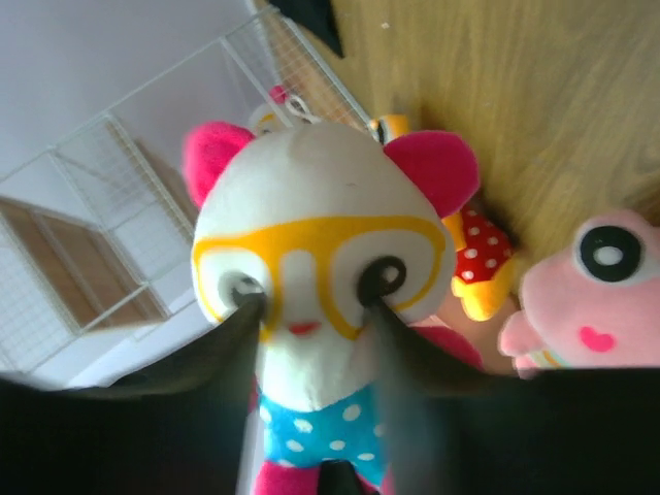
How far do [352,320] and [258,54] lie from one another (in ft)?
2.023

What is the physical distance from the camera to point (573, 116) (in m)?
0.234

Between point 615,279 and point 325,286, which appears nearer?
point 325,286

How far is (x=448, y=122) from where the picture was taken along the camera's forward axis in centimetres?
34.8

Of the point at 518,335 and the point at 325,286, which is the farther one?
the point at 518,335

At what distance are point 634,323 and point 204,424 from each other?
210 mm

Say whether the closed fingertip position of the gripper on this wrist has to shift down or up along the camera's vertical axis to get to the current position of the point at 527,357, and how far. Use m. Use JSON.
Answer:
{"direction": "down", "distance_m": 0.069}

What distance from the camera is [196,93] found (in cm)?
66.0

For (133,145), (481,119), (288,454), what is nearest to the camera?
(288,454)

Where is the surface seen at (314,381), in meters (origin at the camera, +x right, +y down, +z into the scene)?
(-0.007, 0.047, 0.145)

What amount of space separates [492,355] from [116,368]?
3.014 feet

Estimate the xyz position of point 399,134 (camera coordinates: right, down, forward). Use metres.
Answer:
(0.056, -0.096, 0.336)

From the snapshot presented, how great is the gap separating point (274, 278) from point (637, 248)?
0.172 metres

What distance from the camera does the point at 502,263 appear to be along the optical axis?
35.7cm

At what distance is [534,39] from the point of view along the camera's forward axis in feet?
0.732

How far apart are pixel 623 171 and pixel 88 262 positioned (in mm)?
614

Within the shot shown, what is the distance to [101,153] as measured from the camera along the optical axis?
625mm

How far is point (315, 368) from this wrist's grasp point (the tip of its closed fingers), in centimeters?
2.3

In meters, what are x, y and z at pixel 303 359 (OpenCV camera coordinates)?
(-0.010, 0.039, 0.143)

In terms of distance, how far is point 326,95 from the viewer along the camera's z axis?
522 millimetres

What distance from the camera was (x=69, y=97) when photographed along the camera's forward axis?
544 millimetres

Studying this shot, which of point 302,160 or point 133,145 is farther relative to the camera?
point 133,145

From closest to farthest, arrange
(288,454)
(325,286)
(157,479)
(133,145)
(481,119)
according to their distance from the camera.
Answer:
1. (157,479)
2. (325,286)
3. (288,454)
4. (481,119)
5. (133,145)

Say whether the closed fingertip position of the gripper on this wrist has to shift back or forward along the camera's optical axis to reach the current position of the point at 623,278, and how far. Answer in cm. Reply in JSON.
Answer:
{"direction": "forward", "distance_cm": 4.5}

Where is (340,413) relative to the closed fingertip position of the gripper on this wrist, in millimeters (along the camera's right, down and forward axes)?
(9, 45, 11)

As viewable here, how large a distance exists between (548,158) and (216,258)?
9.42 inches

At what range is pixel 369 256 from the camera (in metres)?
0.137
